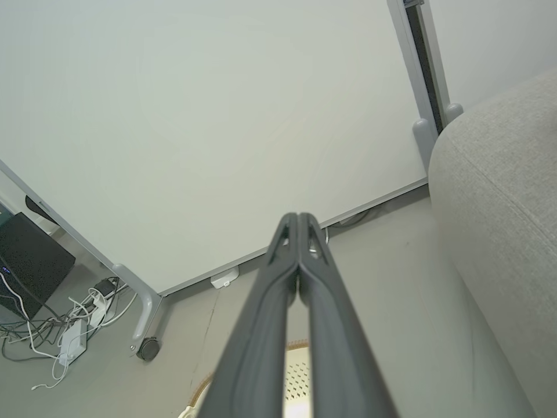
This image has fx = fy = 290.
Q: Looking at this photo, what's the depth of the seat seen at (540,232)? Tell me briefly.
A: That's 21.1 cm.
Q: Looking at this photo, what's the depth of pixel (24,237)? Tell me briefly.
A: That's 184.8 cm.
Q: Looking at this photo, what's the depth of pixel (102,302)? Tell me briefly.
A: That's 124.7 cm.
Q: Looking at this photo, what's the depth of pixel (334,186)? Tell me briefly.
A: That's 75.0 cm.
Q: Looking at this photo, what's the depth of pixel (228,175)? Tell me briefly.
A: That's 73.8 cm.
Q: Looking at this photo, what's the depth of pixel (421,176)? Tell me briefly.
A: That's 72.9 cm.
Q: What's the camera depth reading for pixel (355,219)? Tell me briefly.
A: It's roughly 87.7 cm from the lens.
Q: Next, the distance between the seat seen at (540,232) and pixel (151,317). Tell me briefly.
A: Around 99.6 cm.
